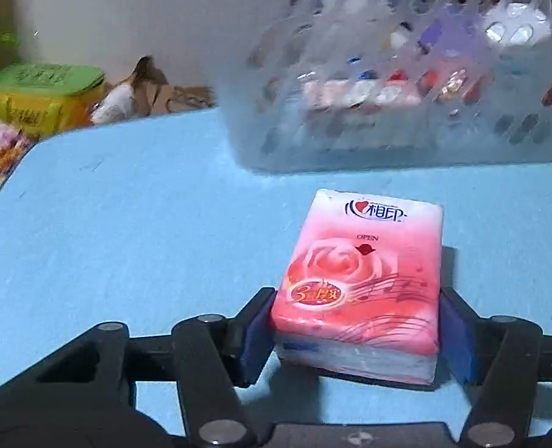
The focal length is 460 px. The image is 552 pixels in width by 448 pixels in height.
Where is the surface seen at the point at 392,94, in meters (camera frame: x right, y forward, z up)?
(0.059, 0.222, 0.067)

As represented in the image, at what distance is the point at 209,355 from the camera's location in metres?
0.093

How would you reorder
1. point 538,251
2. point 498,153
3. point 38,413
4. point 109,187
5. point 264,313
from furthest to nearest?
point 109,187 → point 498,153 → point 538,251 → point 264,313 → point 38,413

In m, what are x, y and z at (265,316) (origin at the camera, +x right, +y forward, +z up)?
(-0.003, 0.132, -0.027)

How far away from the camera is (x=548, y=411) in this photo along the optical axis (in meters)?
0.127

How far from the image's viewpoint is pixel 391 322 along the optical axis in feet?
0.421

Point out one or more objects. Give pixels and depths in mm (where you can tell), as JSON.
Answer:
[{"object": "pink tissue pack", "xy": [365, 286], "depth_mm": 138}, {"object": "clear perforated basket", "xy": [410, 49]}, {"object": "blue table", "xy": [125, 225], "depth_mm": 242}]

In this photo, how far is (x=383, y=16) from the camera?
189 millimetres

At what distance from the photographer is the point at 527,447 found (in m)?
0.054

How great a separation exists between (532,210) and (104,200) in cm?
24.6

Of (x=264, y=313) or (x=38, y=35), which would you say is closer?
(x=264, y=313)

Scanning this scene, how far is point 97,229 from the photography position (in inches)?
9.53

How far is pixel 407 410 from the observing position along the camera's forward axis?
14.2 centimetres

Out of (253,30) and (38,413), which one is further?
(253,30)

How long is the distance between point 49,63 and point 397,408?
1.102 metres

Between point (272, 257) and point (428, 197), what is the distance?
9.0cm

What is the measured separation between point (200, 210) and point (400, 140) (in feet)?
0.382

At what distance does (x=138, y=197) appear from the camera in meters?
0.263
